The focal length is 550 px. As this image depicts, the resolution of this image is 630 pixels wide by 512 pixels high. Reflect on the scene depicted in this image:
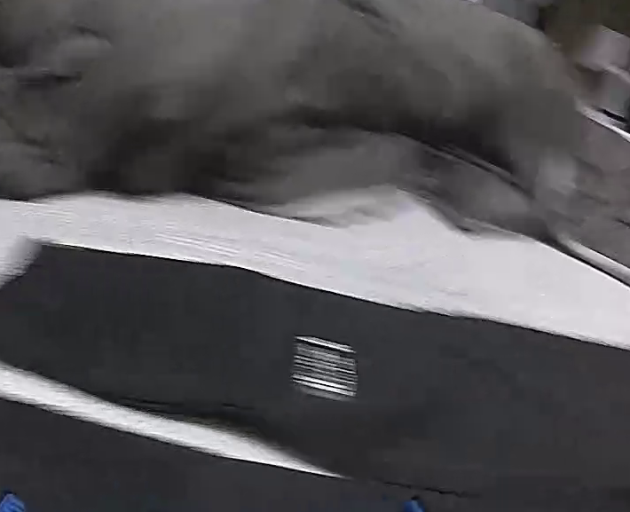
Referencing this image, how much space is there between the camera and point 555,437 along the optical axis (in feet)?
1.229

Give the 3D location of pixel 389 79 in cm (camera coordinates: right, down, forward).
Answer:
(13.0, -29.1, 86.9)

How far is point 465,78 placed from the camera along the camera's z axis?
91.6 cm

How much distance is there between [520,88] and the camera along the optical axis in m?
0.938

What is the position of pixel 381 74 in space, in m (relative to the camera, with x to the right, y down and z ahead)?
(0.116, -0.295, 0.858)

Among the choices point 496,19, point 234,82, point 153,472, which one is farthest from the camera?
point 496,19

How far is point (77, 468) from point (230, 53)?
1.907 ft

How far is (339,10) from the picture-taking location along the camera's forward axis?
2.729 ft

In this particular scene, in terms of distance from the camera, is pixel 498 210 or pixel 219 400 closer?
pixel 219 400

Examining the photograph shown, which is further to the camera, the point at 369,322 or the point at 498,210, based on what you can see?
the point at 498,210

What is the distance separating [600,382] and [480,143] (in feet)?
1.940

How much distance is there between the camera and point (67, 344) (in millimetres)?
360

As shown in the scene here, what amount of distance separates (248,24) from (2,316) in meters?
0.520

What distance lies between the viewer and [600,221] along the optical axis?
36.81 inches

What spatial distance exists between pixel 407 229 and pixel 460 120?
0.270 metres

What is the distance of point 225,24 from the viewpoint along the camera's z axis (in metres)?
0.697

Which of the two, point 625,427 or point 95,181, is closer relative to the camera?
point 625,427

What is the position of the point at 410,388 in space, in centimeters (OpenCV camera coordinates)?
(7.3, 9.6, 39.8)

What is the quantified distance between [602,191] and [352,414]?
0.935 m

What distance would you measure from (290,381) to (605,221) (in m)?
0.821

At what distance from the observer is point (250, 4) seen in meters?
0.729

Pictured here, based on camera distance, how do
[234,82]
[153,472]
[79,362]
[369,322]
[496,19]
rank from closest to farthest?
[153,472] → [79,362] → [369,322] → [234,82] → [496,19]

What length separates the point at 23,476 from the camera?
0.221m
